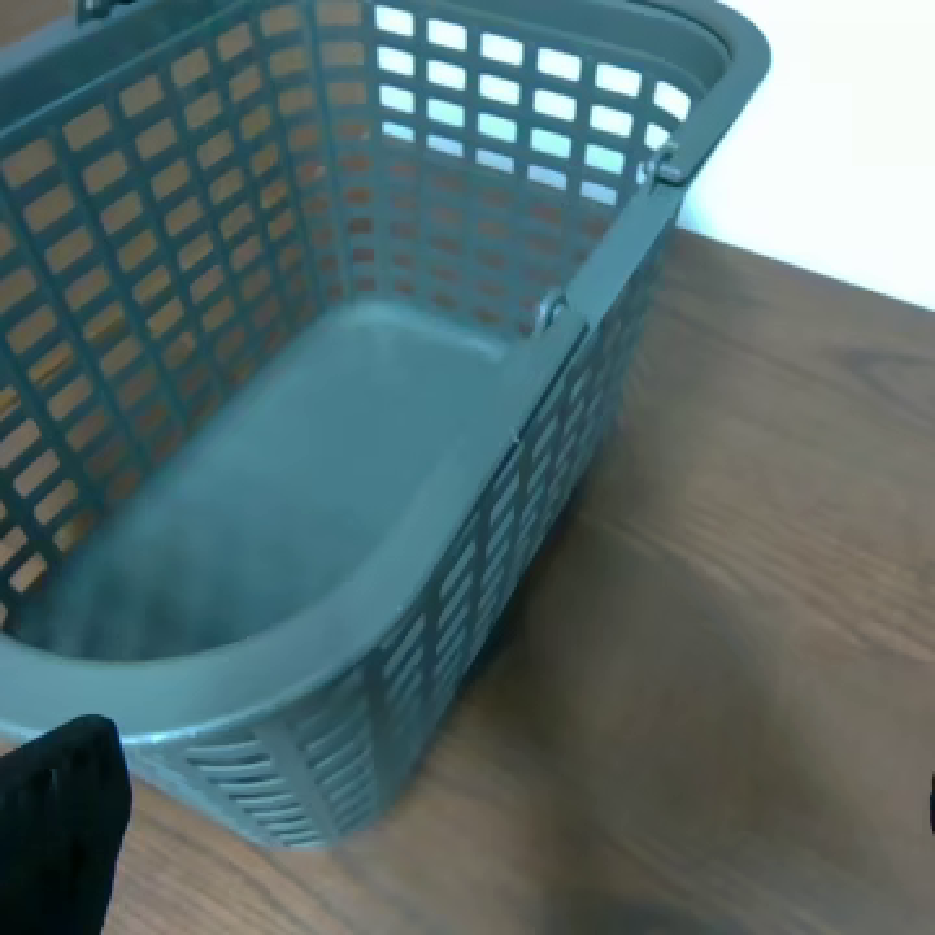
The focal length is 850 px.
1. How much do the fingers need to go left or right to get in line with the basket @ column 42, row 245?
left 23.7 centimeters
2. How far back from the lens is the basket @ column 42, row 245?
41.0 centimeters
